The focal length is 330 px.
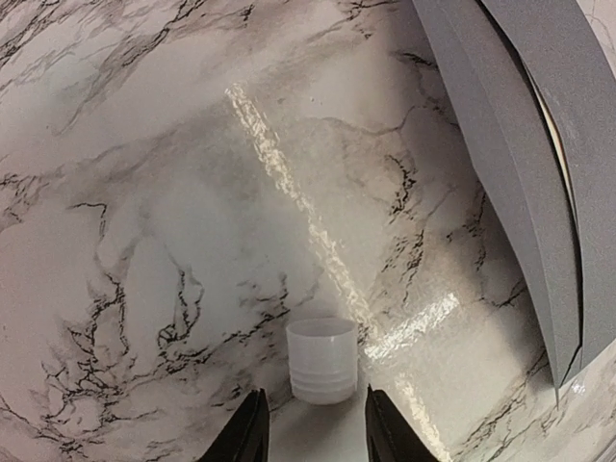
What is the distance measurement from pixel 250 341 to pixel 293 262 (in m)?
0.029

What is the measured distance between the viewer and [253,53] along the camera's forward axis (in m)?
0.096

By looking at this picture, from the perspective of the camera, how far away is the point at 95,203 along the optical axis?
0.301 feet

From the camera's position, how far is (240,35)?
9.6 cm

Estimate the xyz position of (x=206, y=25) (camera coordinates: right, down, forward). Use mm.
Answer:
(-38, -75, 94)

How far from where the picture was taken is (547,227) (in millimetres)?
107

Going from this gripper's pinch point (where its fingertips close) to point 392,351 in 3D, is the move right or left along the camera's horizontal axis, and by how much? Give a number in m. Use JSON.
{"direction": "right", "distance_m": 0.025}

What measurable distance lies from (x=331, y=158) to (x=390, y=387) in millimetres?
80

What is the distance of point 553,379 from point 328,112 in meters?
0.147

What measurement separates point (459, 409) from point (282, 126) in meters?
0.122

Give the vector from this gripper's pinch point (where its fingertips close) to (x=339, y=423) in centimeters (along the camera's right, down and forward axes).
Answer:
(0.8, 1.2, 0.8)

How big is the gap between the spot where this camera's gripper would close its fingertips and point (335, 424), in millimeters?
16

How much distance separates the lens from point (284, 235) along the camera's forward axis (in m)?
0.098

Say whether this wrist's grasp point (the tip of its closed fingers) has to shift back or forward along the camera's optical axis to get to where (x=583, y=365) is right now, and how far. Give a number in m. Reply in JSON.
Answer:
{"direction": "forward", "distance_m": 0.018}

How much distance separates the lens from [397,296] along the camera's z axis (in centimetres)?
10.2

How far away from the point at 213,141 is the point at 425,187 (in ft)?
0.231

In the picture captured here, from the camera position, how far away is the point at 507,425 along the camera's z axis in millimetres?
109

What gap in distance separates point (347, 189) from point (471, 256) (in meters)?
0.050

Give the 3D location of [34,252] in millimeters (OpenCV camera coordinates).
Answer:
(-103, 6, 89)

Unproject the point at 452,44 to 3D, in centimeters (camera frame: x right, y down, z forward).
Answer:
(5.4, -7.4, 10.3)

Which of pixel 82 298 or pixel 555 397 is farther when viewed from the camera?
pixel 555 397

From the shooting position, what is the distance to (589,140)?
10.7 cm

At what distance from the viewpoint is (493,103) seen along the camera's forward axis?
0.104m
